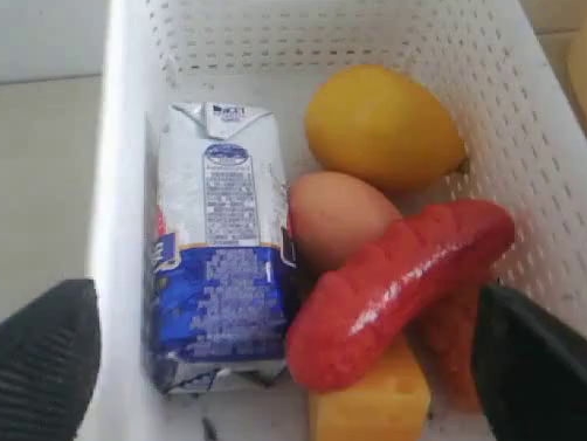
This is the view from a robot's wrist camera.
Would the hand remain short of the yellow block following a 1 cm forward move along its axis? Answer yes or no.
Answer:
yes
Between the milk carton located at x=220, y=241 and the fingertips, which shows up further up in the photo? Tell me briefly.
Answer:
In the photo, the milk carton located at x=220, y=241 appears further up.
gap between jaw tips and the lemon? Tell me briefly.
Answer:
The gap is 12.2 cm.
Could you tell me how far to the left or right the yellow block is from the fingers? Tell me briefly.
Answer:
2.2 cm to the right, roughly.
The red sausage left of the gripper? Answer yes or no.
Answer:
no
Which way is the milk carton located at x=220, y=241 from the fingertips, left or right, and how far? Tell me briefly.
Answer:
Maybe 2.4 cm to the left.
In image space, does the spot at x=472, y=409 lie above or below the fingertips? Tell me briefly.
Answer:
In the photo, the spot at x=472, y=409 is below the fingertips.
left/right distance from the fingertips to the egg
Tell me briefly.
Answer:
It's 1.7 cm to the right.
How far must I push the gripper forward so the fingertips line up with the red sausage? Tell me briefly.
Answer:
4.9 cm or so.
